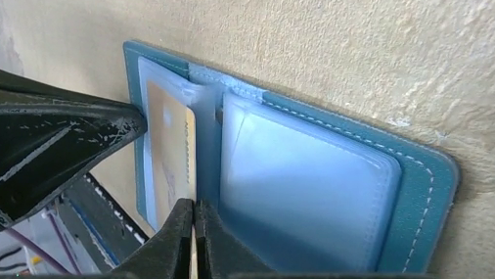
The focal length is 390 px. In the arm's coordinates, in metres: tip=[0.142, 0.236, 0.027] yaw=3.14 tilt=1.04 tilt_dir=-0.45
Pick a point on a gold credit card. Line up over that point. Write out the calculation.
Gold credit card: at (169, 117)
Going straight down, the gripper lands at: (216, 197)
Offset right in the picture ≈ -0.028 m
Offset up in the picture ≈ 0.026 m
Picture right, in the arm's axes = (cos(yaw), sin(yaw)) = (cos(3.14), sin(3.14)) = (-1.000, 0.002)
Picture up, in the arm's axes = (-sin(yaw), cos(yaw)) = (-0.002, -1.000)
Move = offset right × picture right + offset up × picture up = -0.028 × (-1.000, 0.002) + 0.026 × (-0.002, -1.000) = (0.028, -0.026) m
Target = tip + move = (0.142, 0.236) + (0.028, -0.026) = (0.170, 0.210) m
Length of the move = √(0.028² + (-0.026)²) = 0.038 m
Lined up already (within 0.02 m)? 0.038 ≥ 0.02, so no
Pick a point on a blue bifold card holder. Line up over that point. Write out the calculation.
Blue bifold card holder: at (322, 191)
Going straight down, the gripper lands at: (216, 197)
Offset right in the picture ≈ 0.047 m
Offset up in the picture ≈ 0.027 m
Picture right, in the arm's axes = (cos(yaw), sin(yaw)) = (cos(3.14), sin(3.14)) = (-1.000, 0.002)
Picture up, in the arm's axes = (-sin(yaw), cos(yaw)) = (-0.002, -1.000)
Move = offset right × picture right + offset up × picture up = 0.047 × (-1.000, 0.002) + 0.027 × (-0.002, -1.000) = (-0.047, -0.027) m
Target = tip + move = (0.142, 0.236) + (-0.047, -0.027) = (0.095, 0.209) m
Length of the move = √((-0.047)² + (-0.027)²) = 0.054 m
Lined up already (within 0.02 m)? 0.054 ≥ 0.02, so no
